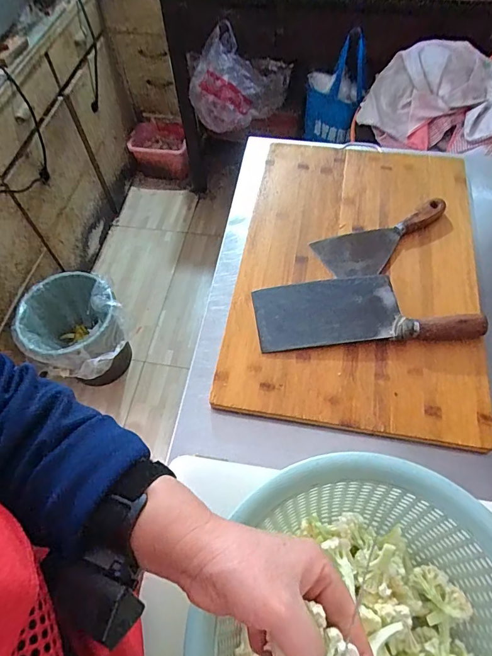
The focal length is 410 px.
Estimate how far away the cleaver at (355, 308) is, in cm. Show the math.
Edges: (256, 331), (481, 314)
Real size ≈ 30.2 cm
Apparent size = √((481 − 256)² + (331 − 314)²) = 226 px
Distance from the camera = focal length × real size ÷ apparent size = 410 × 30.2 ÷ 226 = 54.8 cm
